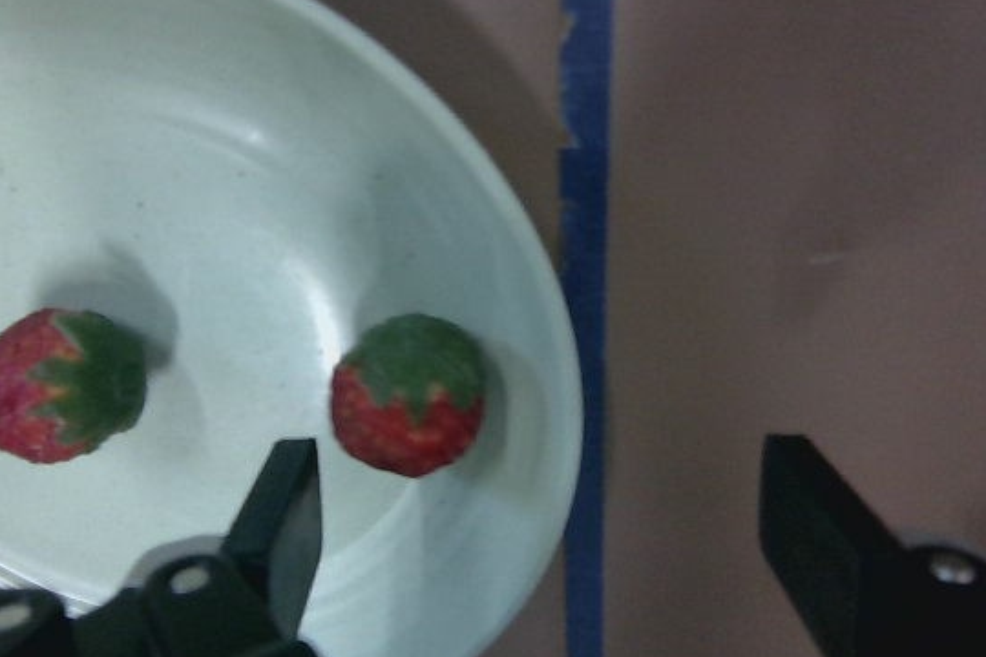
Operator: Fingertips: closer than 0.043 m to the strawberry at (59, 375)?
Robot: No.
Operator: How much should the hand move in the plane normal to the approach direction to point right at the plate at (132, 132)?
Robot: Go 0.077 m to the left and 0.062 m up.
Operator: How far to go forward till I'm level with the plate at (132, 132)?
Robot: Roughly 0.013 m.
